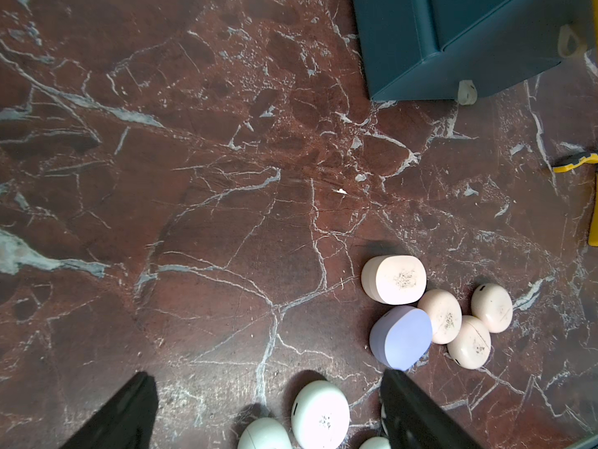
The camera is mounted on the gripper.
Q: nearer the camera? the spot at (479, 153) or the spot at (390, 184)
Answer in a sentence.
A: Of the spot at (479, 153) and the spot at (390, 184), the camera is closer to the spot at (390, 184).
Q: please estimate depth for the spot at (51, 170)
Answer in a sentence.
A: The estimated depth of the spot at (51, 170) from the camera is 163 mm.
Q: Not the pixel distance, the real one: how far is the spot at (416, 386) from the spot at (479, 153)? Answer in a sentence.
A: Between the spot at (416, 386) and the spot at (479, 153), the distance is 355 mm.
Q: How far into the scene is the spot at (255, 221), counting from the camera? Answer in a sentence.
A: Looking through the camera, the spot at (255, 221) is about 226 mm away.
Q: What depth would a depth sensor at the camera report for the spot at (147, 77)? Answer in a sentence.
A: Along the camera's viewing axis, the spot at (147, 77) is 194 mm out.
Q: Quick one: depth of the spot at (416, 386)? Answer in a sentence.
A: The distance between the lens and the spot at (416, 386) is 89 mm.
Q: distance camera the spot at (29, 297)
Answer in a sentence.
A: The depth of the spot at (29, 297) is 154 mm.
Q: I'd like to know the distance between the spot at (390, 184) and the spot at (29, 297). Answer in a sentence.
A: Between the spot at (390, 184) and the spot at (29, 297), the distance is 306 mm.
